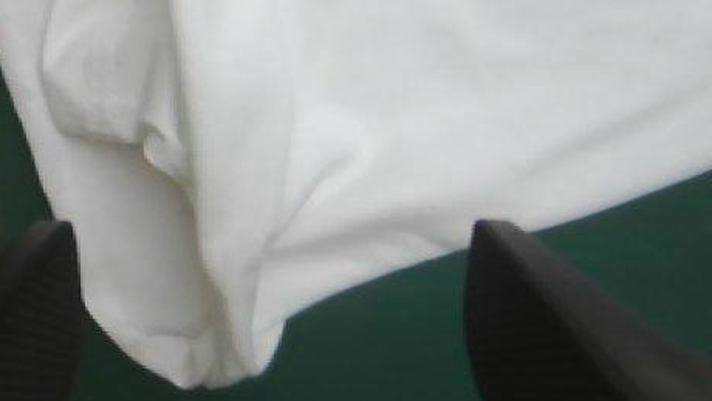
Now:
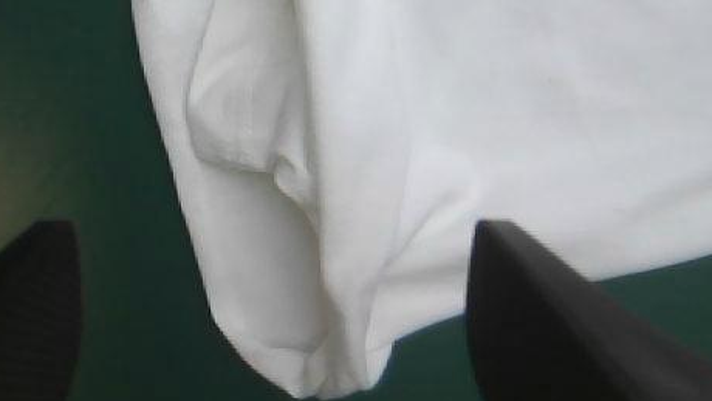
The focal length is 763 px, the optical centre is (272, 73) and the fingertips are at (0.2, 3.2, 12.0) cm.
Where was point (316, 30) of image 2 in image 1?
out of view
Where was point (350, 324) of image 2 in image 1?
[234, 307]
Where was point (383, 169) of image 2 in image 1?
[263, 135]
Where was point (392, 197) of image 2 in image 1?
[275, 165]
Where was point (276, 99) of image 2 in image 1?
[142, 60]
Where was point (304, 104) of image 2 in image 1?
[172, 65]
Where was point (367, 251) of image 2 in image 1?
[250, 226]
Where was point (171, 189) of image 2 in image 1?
[29, 166]
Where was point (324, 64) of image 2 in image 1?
[192, 18]
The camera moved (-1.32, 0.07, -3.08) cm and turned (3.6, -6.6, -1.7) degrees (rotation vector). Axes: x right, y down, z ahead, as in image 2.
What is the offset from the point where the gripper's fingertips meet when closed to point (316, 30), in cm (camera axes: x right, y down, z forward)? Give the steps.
Match in image 1: out of view, so can't triangulate
Estimated depth ≈ 24.9 cm
Right of the camera = (x − centre x) × depth / focal length = (316 − 272) × 24.9 / 763 = 1.4 cm
Down from the camera = (y − centre y) × depth / focal length = (30 − 73) × 24.9 / 763 = -1.4 cm
From the fingertips = (right, down, depth) − fingertips = (1.4, -1.4, 24.9) − (0.2, 3.2, 12.0) = (1.2, -4.6, 12.9) cm
Is that point where the fingertips would close? no
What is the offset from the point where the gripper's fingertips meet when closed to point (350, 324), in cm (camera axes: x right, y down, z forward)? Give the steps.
Match in image 1: (234, 307)
Lens distortion: small
Without the rotation = (234, 307) rotated by (-3.6, 6.6, 1.7) degrees = (314, 361)
Shift in y = 361 − 324 = 37 px
Pixels from centre = 361 − 73 = 288 px
Depth = (focal length × move down − pixels from centre × move ahead) / shift = (763 × 0.07 − 288 × (-3.08)) / 37 = (53.41 − (-887.04)) / 37 = 940.45 / 37 = 25.4 cm
Right of the camera = (x − centre x) × depth / focal length = (350 − 272) × 25.4 / 763 = 2.6 cm
Down from the camera = (y − centre y) × depth / focal length = (324 − 73) × 25.4 / 763 = 8.4 cm
From the fingertips = (right, down, depth) − fingertips = (2.6, 8.4, 25.4) − (0.2, 3.2, 12.0) = (2.4, 5.2, 13.4) cm
Is that point where the fingertips would close? no
